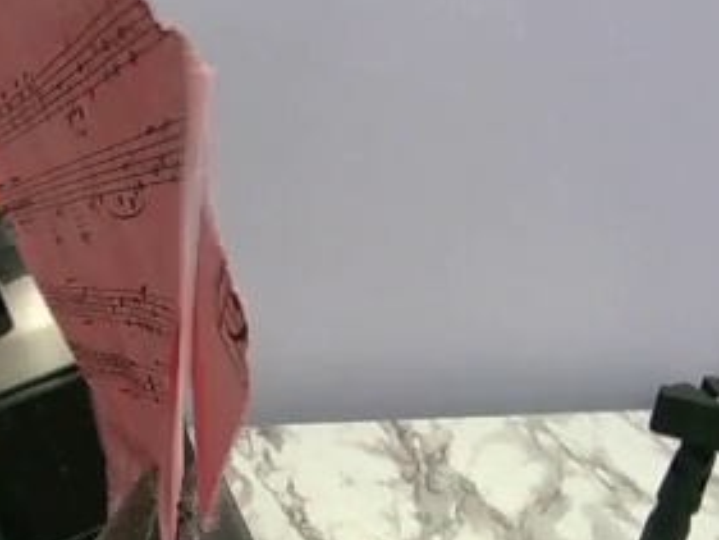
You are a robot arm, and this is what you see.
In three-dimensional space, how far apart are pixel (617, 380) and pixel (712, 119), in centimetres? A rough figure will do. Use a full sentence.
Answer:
A straight line from pixel (617, 380) to pixel (712, 119) would be 27cm long.
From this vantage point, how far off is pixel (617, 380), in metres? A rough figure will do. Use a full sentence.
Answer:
Pixel (617, 380) appears at a camera distance of 1.05m.
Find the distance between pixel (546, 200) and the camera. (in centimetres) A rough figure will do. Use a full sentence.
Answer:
The z-distance from the camera to pixel (546, 200) is 93cm.
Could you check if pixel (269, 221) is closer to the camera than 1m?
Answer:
yes
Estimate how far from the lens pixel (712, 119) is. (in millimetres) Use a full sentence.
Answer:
From the viewpoint of this photo, pixel (712, 119) is 953mm away.
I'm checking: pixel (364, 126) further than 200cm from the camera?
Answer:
no
